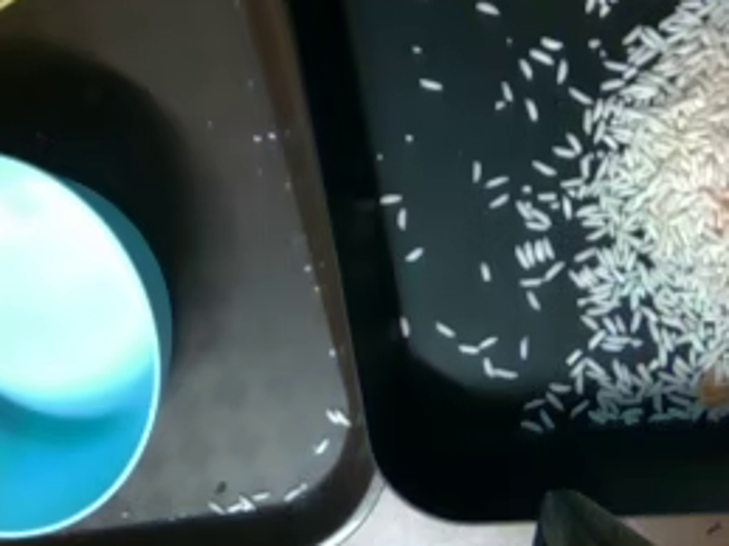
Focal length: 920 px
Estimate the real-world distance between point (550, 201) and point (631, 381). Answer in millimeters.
Around 57mm.
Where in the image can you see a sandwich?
I don't see any sandwich in this image.
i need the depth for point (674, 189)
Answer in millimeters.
Approximately 269mm.
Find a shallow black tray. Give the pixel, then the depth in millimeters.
(420, 440), 291mm
